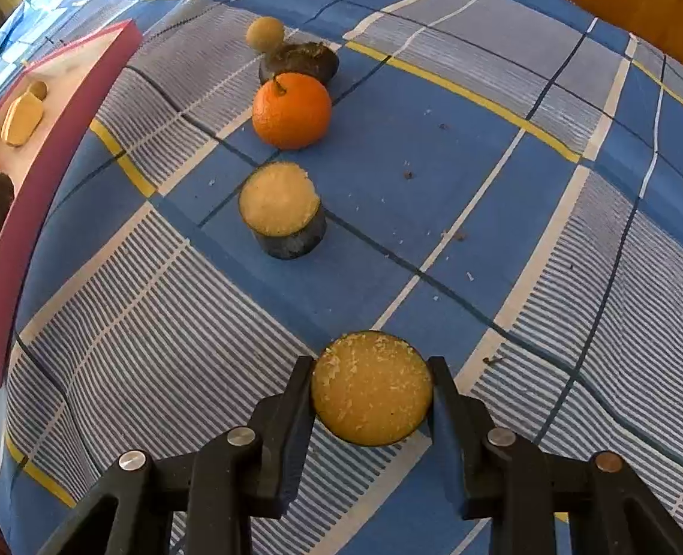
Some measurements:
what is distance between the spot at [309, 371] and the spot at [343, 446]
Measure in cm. 3.8cm
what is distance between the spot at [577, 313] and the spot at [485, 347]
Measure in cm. 4.5cm
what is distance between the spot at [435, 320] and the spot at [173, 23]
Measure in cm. 29.8cm
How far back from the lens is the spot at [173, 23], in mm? 226mm
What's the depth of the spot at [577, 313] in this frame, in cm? 13.3cm
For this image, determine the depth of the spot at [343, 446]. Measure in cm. 12.6cm
